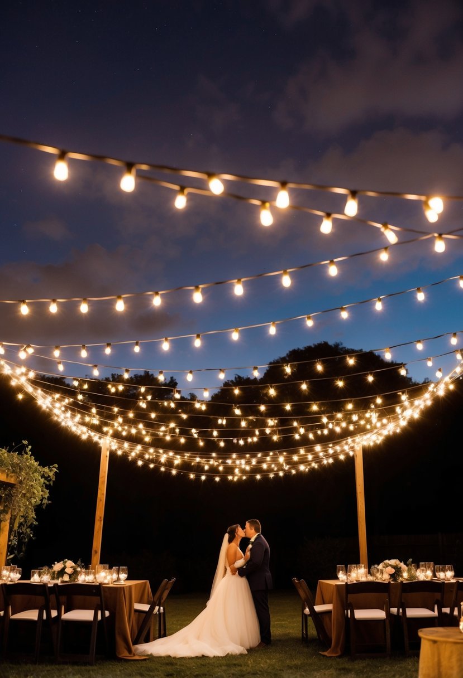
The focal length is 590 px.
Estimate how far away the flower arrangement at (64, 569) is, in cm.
637.5
